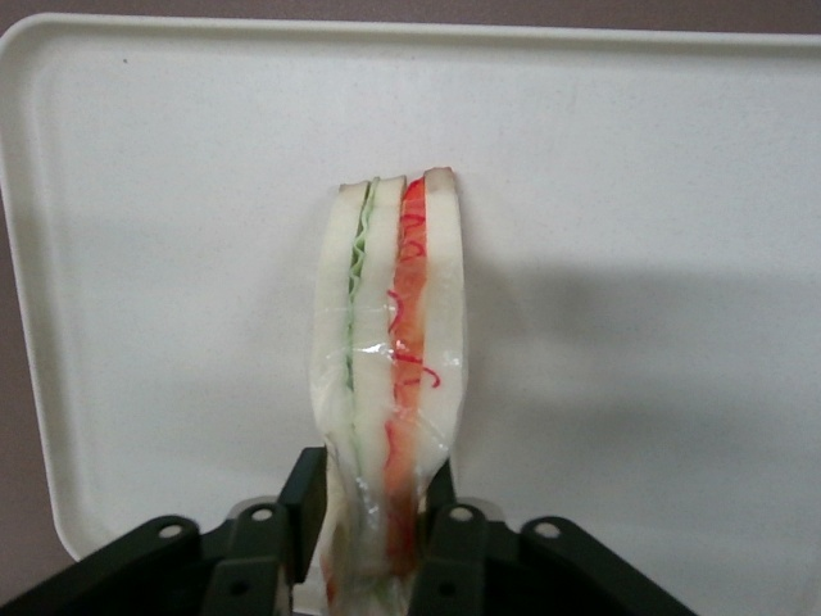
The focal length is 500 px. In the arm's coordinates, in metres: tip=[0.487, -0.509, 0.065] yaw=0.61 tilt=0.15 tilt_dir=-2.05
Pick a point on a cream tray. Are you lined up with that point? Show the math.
Cream tray: at (643, 194)
Going straight down, the gripper lands at: (377, 474)
Offset right in the image ≈ 0.093 m
Offset up in the image ≈ 0.089 m
Image right, in the arm's axes = (cos(yaw), sin(yaw)) = (cos(0.61), sin(0.61)) = (0.820, 0.573)
Image up, in the arm's axes = (-sin(yaw), cos(yaw)) = (-0.573, 0.820)
Move = offset right * image right + offset up * image up = 0.093 * (0.820, 0.573) + 0.089 * (-0.573, 0.820) = (0.025, 0.126) m
Goal = tip + move = (0.487, -0.509) + (0.025, 0.126) = (0.512, -0.383) m
Distance to move = sqrt(0.025^2 + 0.126^2) = 0.128 m
Lined up (within 0.02 m)? 0.128 >= 0.02, so no
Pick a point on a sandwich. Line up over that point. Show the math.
Sandwich: at (391, 333)
Going straight down, the gripper lands at: (377, 474)
Offset right in the image ≈ 0.006 m
Offset up in the image ≈ 0.048 m
Image right, in the arm's axes = (cos(yaw), sin(yaw)) = (cos(0.61), sin(0.61)) = (0.820, 0.573)
Image up, in the arm's axes = (-sin(yaw), cos(yaw)) = (-0.573, 0.820)
Move = offset right * image right + offset up * image up = 0.006 * (0.820, 0.573) + 0.048 * (-0.573, 0.820) = (-0.023, 0.043) m
Goal = tip + move = (0.487, -0.509) + (-0.023, 0.043) = (0.464, -0.466) m
Distance to move = sqrt((-0.023)^2 + 0.043^2) = 0.049 m
Lined up to begin with (within 0.02 m)? 0.049 >= 0.02, so no
